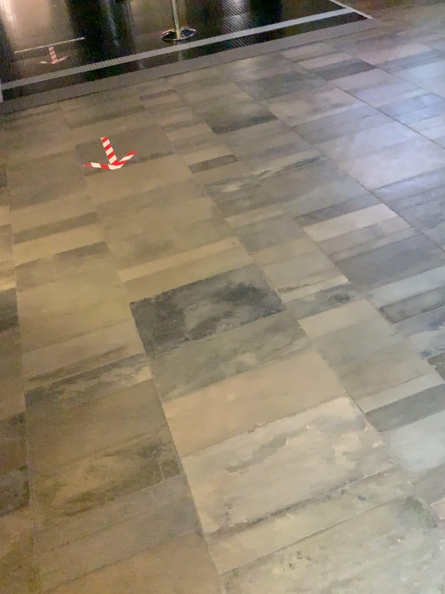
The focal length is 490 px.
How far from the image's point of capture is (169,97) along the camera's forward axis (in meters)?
3.95

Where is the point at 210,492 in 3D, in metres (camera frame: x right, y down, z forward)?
(-0.03, 0.59, 1.45)

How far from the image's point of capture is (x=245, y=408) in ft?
5.45

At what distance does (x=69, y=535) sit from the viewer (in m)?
1.40

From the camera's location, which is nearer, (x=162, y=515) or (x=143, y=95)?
(x=162, y=515)

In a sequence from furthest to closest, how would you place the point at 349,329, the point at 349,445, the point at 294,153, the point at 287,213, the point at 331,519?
the point at 294,153, the point at 287,213, the point at 349,329, the point at 349,445, the point at 331,519

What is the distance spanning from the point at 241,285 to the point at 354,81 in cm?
245

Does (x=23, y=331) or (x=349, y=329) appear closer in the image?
(x=349, y=329)

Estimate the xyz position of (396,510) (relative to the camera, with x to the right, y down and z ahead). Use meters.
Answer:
(0.48, 0.60, 1.35)

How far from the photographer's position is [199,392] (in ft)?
5.68

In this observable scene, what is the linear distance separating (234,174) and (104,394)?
63.3 inches

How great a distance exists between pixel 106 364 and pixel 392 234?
1403mm

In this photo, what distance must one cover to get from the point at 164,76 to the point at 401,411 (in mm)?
3715

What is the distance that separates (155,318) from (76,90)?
122 inches

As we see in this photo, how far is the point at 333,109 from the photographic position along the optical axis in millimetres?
3426

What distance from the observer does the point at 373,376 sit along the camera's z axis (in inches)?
66.9

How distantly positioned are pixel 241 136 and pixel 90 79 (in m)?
2.01

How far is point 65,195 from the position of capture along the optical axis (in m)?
2.92

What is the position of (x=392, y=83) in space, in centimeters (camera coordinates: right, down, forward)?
(126, -153, 364)

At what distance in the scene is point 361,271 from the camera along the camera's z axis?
83.5 inches

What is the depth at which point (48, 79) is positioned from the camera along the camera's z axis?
14.8 ft

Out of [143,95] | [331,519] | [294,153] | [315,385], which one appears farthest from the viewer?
[143,95]

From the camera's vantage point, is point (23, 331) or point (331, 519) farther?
point (23, 331)
